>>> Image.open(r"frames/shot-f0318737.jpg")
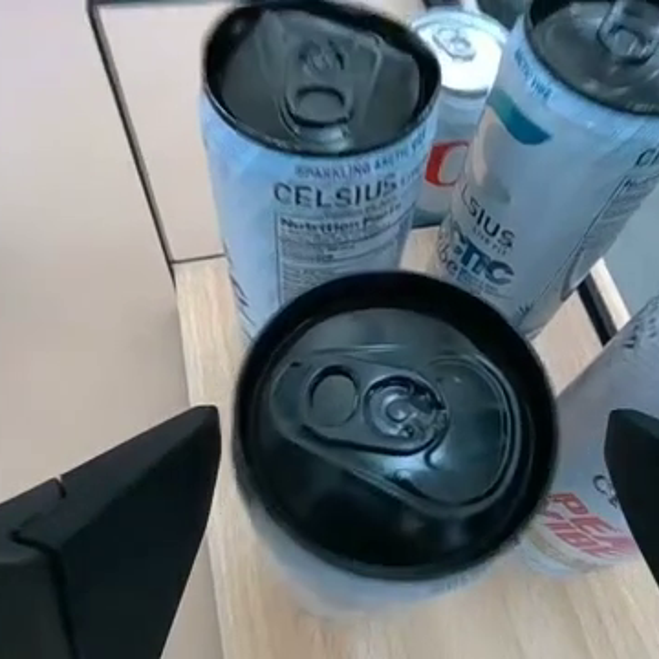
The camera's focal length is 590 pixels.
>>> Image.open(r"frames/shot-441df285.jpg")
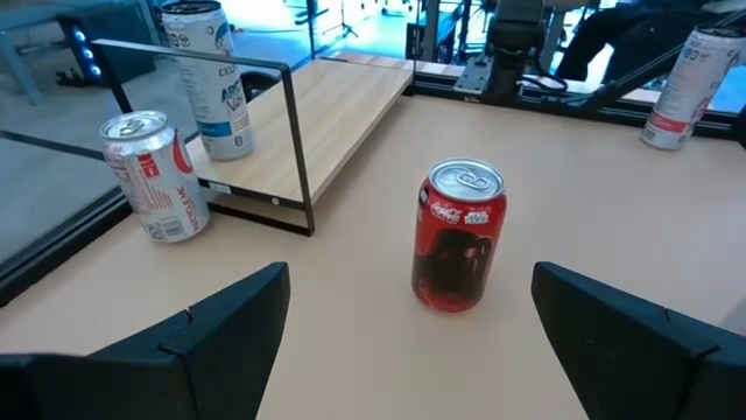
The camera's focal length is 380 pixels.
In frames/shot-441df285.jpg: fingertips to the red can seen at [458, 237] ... 17.4 centimeters
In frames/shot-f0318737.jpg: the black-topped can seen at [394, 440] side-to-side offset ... Left 0.5 centimeters
